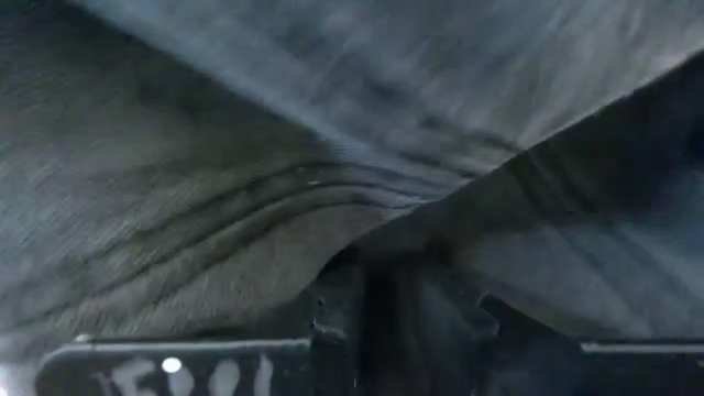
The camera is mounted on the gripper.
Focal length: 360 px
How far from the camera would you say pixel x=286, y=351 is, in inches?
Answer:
About 1.4 in
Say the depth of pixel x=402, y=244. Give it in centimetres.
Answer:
About 11.3 cm
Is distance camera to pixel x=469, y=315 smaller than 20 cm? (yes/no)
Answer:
Yes
